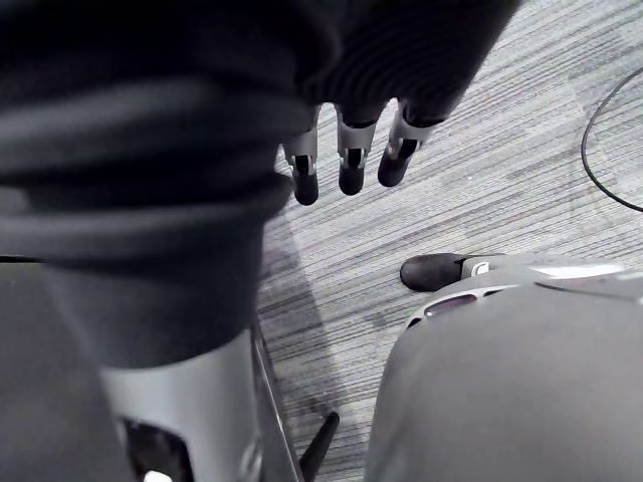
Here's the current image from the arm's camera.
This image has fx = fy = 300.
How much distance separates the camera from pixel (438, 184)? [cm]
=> around 56.5 cm
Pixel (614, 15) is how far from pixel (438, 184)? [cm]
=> around 37.2 cm
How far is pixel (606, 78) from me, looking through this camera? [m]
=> around 0.471 m
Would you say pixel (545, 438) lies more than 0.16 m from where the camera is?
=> no
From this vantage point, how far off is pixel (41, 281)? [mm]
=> around 221 mm
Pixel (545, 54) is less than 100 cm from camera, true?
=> yes
